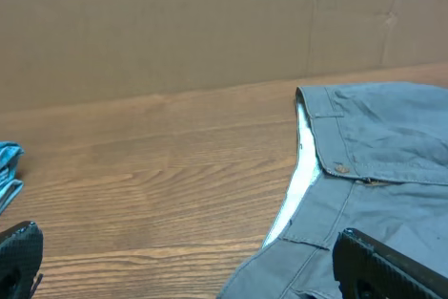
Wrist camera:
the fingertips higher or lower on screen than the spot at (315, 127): lower
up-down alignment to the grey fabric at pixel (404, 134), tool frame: down 4 in
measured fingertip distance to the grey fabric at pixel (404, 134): 16 in
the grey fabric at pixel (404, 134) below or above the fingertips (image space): above
